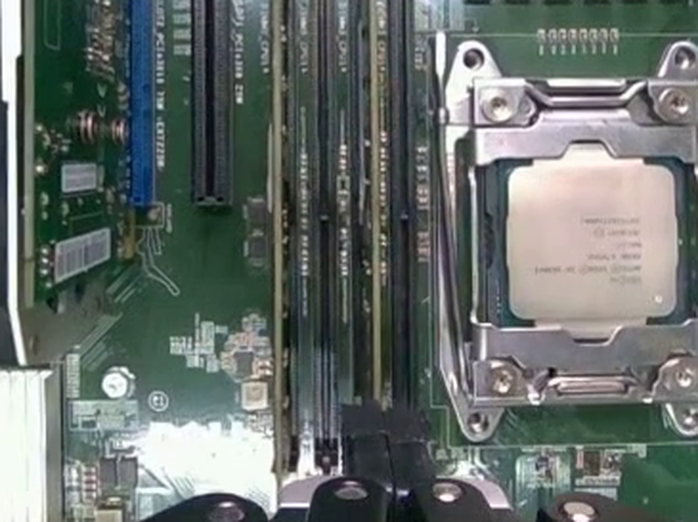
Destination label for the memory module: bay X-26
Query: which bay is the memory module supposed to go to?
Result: It should go to bay X-26.
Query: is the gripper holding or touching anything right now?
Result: Seems to be at the end of the memory slots, grip unclear
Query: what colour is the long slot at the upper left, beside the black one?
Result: Blue
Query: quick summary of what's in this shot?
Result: A close-up of a green motherboard with a CPU clamped in a metal socket on the right, memory slots in the middle, expansion slots on the left and black gripper fingers at the bottom.
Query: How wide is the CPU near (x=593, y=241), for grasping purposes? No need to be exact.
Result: 44 mm
